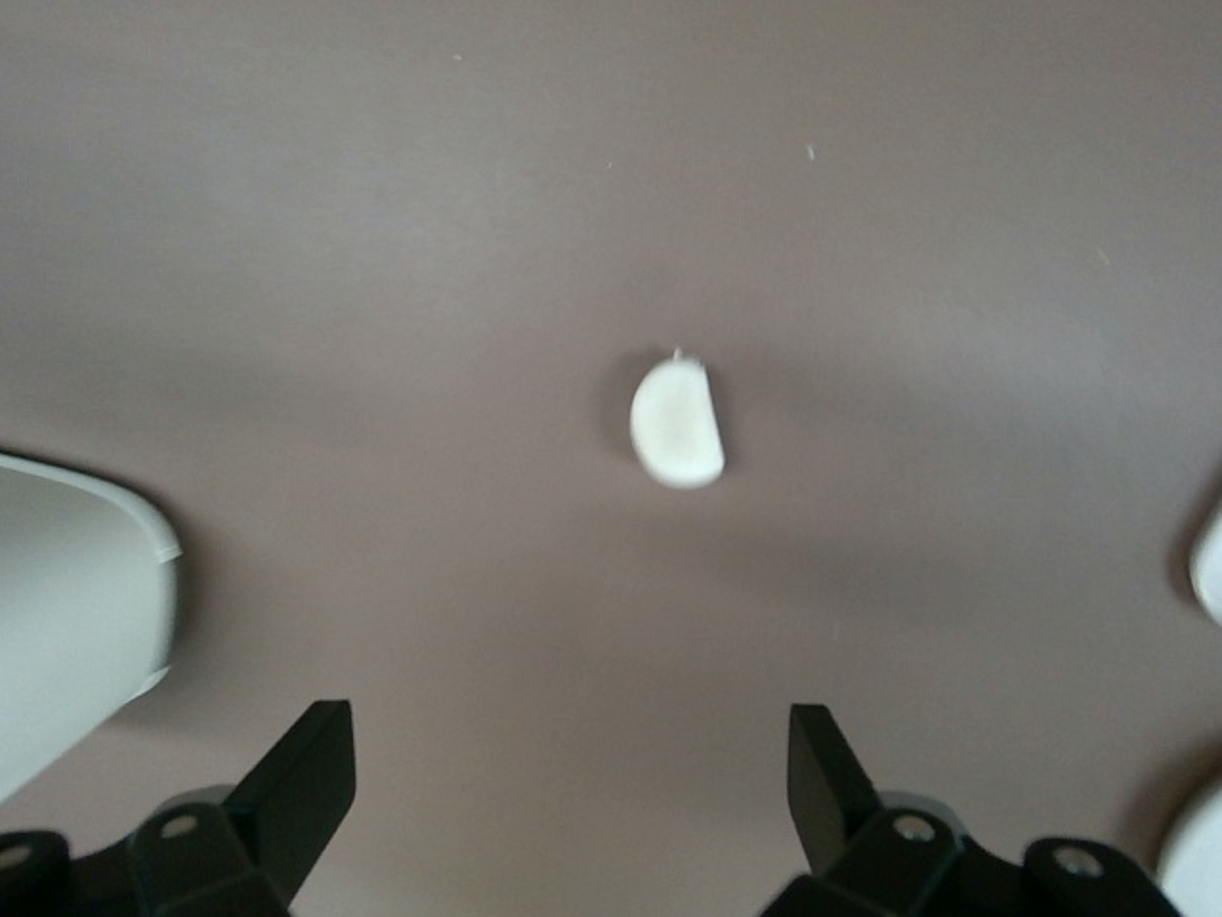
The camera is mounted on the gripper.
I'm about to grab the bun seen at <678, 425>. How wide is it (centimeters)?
Around 4.4 cm, I'd say.
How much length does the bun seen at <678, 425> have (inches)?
close to 2.5 in
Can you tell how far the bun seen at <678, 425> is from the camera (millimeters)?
I'd estimate 368 mm.
